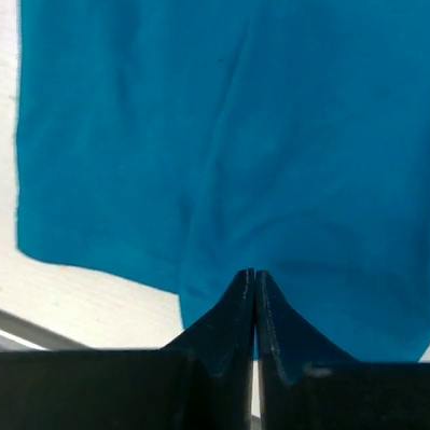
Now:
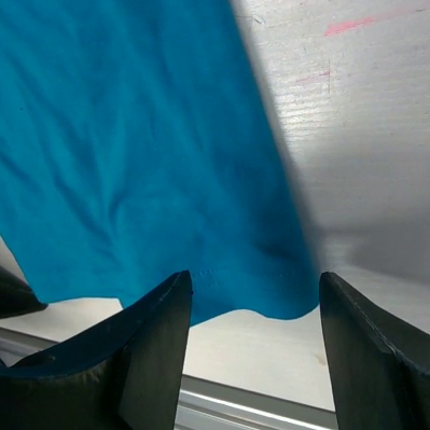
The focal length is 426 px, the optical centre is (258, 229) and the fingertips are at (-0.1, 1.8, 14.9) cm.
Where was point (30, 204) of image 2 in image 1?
[111, 147]
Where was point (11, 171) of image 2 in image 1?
[117, 103]
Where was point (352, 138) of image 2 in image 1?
out of view
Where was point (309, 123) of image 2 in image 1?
out of view
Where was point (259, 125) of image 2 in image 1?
out of view
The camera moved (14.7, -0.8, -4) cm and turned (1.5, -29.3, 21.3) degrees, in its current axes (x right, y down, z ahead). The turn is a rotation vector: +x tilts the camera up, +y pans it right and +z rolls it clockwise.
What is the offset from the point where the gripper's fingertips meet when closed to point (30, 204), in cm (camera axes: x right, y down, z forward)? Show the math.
In image 1: (111, 147)
Lens distortion: small
With the camera's turn undone = (111, 147) rotated by (-1.5, 29.3, -21.3) degrees = (314, 179)
Shift in x = 314 - 30 = 284 px
Pixels from centre = 314 - 258 = 56 px
Depth = (focal length * move right - pixels from centre * move ahead) / shift = (426 * 14.7 - 56 * (-4)) / 284 = (6262.2 - (-224)) / 284 = 6486.2 / 284 = 22.8 cm
Right of the camera = (x - centre x) * depth / focal length = (30 - 258) * 22.8 / 426 = -12.2 cm
Down from the camera = (y - centre y) * depth / focal length = (204 - 229) * 22.8 / 426 = -1.3 cm
From the fingertips = (right, down, depth) - fingertips = (-12.2, -1.3, 22.8) - (-0.1, 1.8, 14.9) = (-12.1, -3.1, 7.9) cm
Between the fingers? no
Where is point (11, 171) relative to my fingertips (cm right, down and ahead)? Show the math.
In image 1: (117, 103)
Lens distortion: small
With the camera's turn undone = (117, 103) rotated by (-1.5, 29.3, -21.3) degrees = (304, 138)
Shift in x = 304 - 11 = 293 px
Pixels from centre = 304 - 258 = 46 px
Depth = (focal length * move right - pixels from centre * move ahead) / shift = (426 * 14.7 - 46 * (-4)) / 293 = (6262.2 - (-184)) / 293 = 6446.2 / 293 = 22.0 cm
Right of the camera ~ -13.0 cm
Down from the camera ~ -3.0 cm
From the fingertips = (right, down, depth) - fingertips = (-13.0, -3.0, 22.0) - (-0.1, 1.8, 14.9) = (-12.9, -4.8, 7.1) cm
Between the fingers? no
